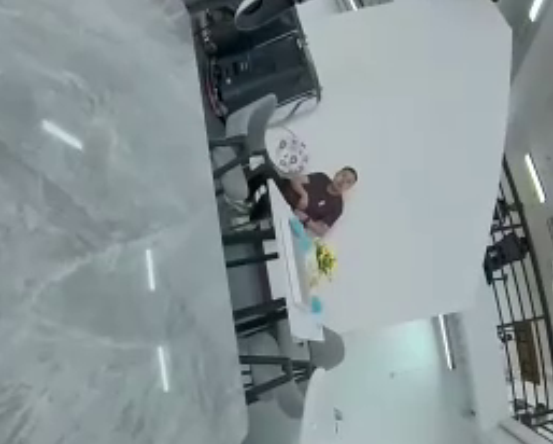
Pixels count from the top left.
**When you look at this photo, can you tell me which of the two, the spot at pixel [515, 322] or the spot at pixel [143, 141], is positioned farther away from the camera that took it?
a. the spot at pixel [143, 141]
b. the spot at pixel [515, 322]**
b.

**When you look at this photo, can you tell me which of the two, the spot at pixel [551, 57] or the spot at pixel [295, 136], is positioned farther away from the camera that took it?
a. the spot at pixel [295, 136]
b. the spot at pixel [551, 57]**
b.

**When you look at this photo, can you tell me which of the two, the spot at pixel [278, 44] or the spot at pixel [440, 436], is positioned farther away from the camera that took it?
a. the spot at pixel [278, 44]
b. the spot at pixel [440, 436]**
b.

**What's the spatial distance between the spot at pixel [515, 322] and the spot at pixel [278, 44]?
a. 4.60 meters
b. 3.01 meters
c. 1.97 meters
d. 7.02 meters**
a.

**Give the depth of the spot at pixel [534, 361] relative to the camera.
a. 1.16 meters
b. 2.03 meters
c. 3.57 meters**
c.

**Estimate the real-world distance between the spot at pixel [551, 57] and the spot at pixel [534, 361].
a. 17.57 meters
b. 9.37 meters
c. 2.67 meters
d. 5.00 meters**
d.

